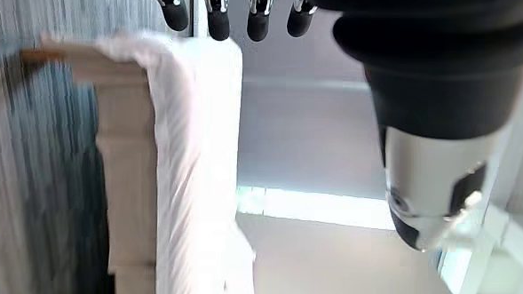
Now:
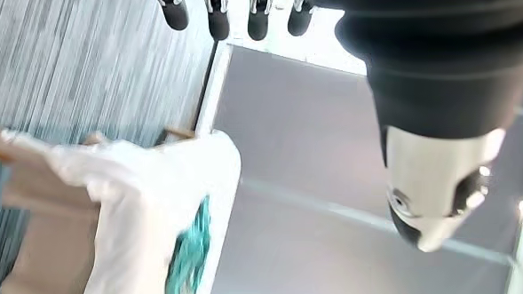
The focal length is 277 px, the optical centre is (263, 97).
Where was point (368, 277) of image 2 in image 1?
[364, 131]
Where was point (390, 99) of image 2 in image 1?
on the gripper
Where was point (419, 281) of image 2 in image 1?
hidden
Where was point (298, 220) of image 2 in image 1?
[302, 99]
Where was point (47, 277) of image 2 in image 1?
[125, 129]
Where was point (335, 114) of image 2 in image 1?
hidden
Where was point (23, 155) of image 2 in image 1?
[76, 47]
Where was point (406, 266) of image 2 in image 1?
hidden
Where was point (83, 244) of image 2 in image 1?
[144, 102]
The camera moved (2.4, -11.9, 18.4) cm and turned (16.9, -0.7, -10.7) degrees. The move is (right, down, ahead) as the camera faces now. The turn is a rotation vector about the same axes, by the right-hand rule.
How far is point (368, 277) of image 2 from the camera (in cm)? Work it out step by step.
Match in image 1: (364, 131)
Lens distortion: small
With the camera's turn undone = (364, 131) rotated by (-16.9, 0.7, 10.7) degrees = (361, 241)
Disparity in y = 241 - 277 = -36 px
Pixels from centre = 241 - 97 = 144 px
Depth = (focal length * move down - pixels from centre * move ahead) / disparity = (277 * (-11.9) - 144 * 18.4) / (-36) = (-3296.3 - 2649.6) / (-36) = -5945.9 / (-36) = 165.2 cm
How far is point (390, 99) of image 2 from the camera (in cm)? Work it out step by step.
Match in image 1: it moves with the camera, so can't triangulate
Depth by eye ≈ 8.7 cm
